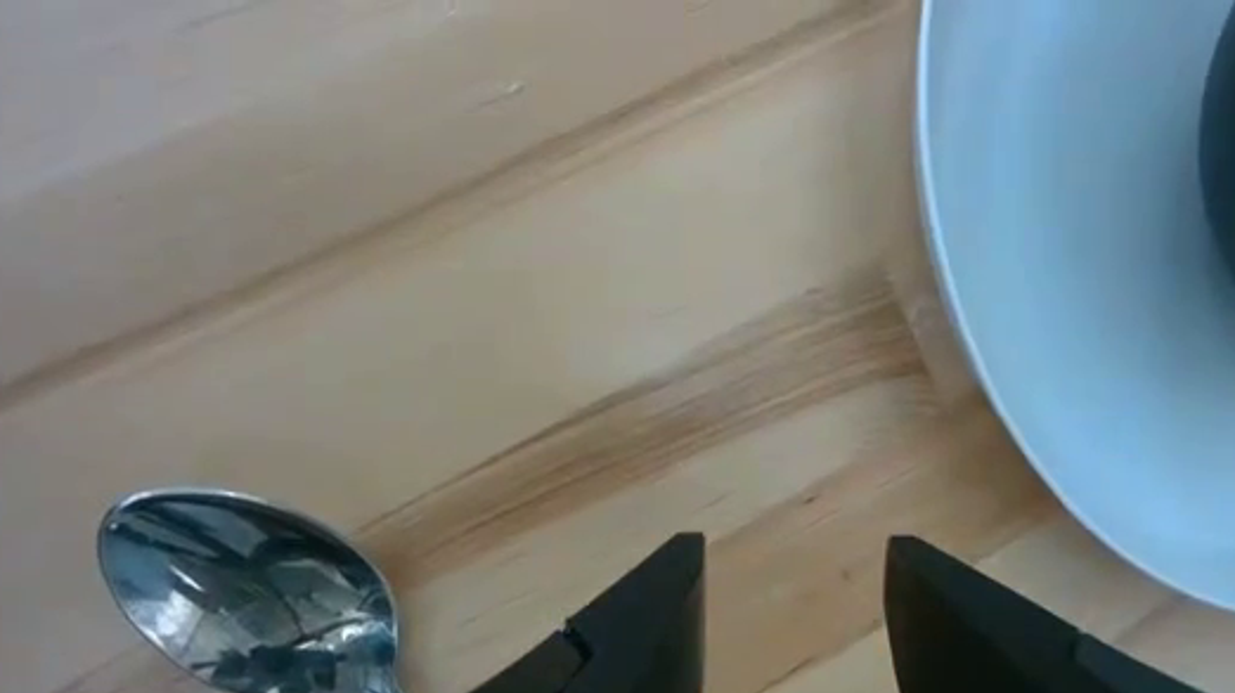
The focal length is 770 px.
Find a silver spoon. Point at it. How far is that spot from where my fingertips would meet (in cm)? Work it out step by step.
Where the fingertips would meet: at (799, 567), depth ≈ 11.0 cm
Silver spoon: at (244, 587), depth ≈ 16.0 cm
Forward = object depth - fingertip depth = 16.0 - 11.0 = 5.0 cm
Right of the fingertips ≈ -11.2 cm
Down from the fingertips ≈ 1.3 cm
Distance = √(forward² + right² + down²) = √(5.0² + (-11.2)² + 1.3²) = 12.3 cm
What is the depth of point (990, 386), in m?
0.18
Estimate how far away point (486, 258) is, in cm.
16.9
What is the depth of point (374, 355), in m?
0.17
